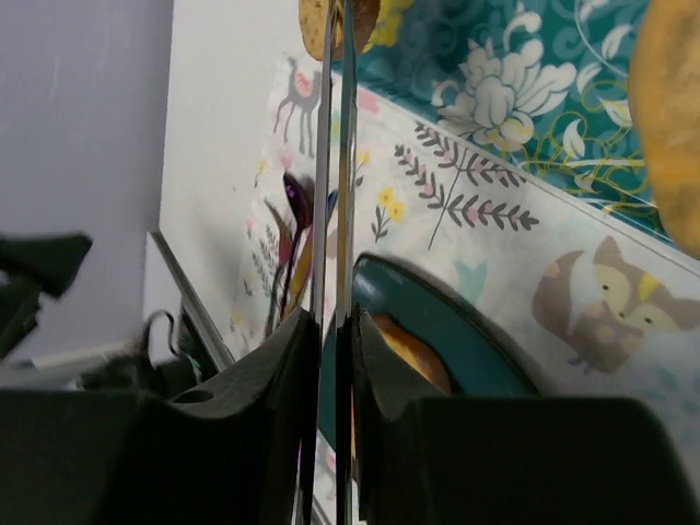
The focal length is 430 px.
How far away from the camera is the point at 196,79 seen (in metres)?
0.537

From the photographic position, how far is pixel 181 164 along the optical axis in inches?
24.52

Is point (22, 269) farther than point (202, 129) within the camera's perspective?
No

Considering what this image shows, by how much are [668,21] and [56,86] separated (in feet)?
2.295

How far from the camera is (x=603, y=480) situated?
0.098 ft

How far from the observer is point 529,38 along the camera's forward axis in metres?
0.206

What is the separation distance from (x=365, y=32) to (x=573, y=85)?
0.102 m

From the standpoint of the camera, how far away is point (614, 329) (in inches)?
7.72

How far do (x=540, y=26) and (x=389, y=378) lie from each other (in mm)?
197

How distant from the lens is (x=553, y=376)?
221 mm

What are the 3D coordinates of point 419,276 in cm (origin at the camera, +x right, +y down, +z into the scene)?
(4.6, 0.5, 28.5)

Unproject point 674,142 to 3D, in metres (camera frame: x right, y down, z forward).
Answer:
(0.107, -0.041, 0.139)

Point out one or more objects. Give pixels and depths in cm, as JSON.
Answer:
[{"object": "golden-brown toasted bread slice", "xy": [314, 22], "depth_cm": 21.3}, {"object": "teal floral tray", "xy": [514, 88], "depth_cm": 21.6}]

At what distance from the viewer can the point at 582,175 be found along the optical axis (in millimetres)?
194

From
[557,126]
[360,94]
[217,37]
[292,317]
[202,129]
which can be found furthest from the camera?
[202,129]

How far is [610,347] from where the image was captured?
19.8cm

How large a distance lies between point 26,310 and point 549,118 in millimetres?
358

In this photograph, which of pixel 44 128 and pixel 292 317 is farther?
pixel 44 128
